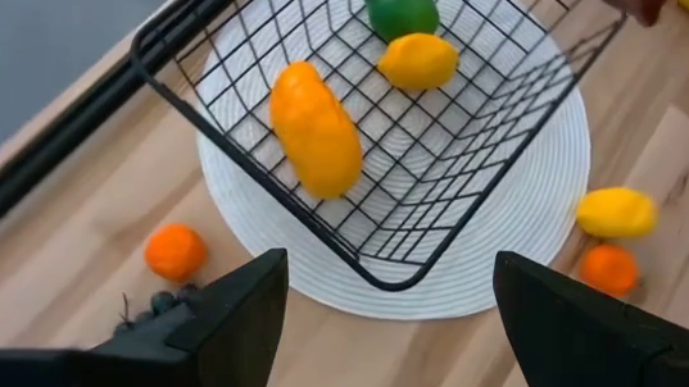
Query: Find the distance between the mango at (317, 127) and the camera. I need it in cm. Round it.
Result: 32 cm
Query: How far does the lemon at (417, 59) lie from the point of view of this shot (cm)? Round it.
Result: 35 cm
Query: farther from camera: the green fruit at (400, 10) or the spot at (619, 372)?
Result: the green fruit at (400, 10)
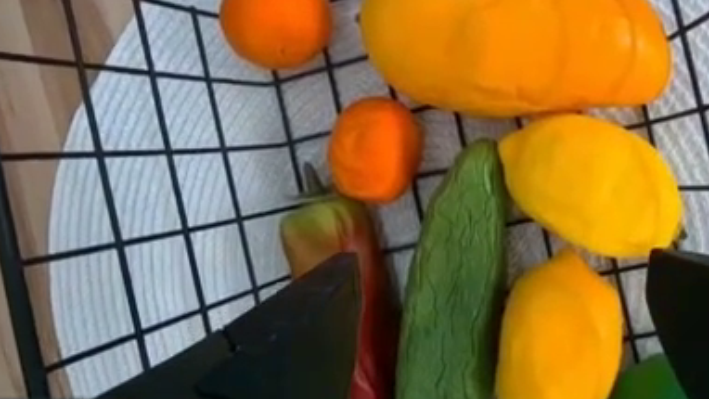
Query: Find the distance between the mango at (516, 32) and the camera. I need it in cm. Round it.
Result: 19 cm
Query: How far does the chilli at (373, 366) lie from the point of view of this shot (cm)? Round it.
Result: 25 cm
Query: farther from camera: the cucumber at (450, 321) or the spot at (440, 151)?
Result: the spot at (440, 151)
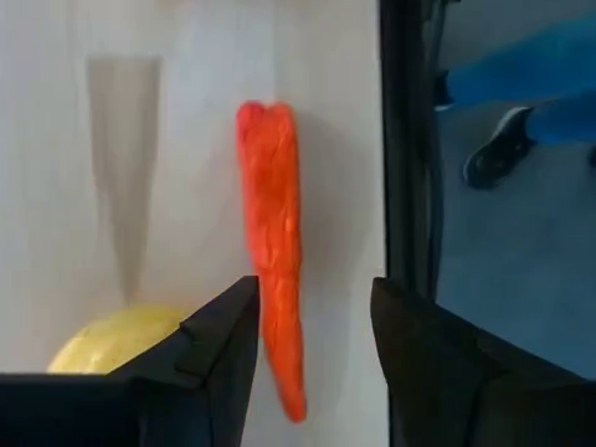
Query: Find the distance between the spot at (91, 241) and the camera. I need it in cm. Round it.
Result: 17 cm
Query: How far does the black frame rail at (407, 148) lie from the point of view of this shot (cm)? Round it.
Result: 19 cm
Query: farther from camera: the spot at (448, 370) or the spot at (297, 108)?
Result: the spot at (297, 108)
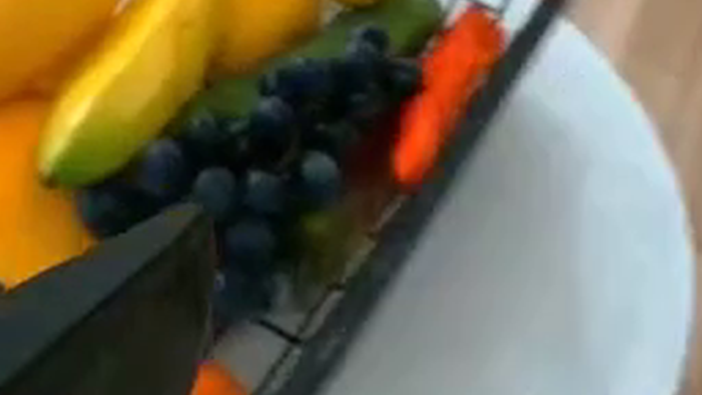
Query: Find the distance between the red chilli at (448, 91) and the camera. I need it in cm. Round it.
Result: 36 cm
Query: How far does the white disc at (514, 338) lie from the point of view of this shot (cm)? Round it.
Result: 36 cm
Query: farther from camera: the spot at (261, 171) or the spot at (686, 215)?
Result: the spot at (686, 215)
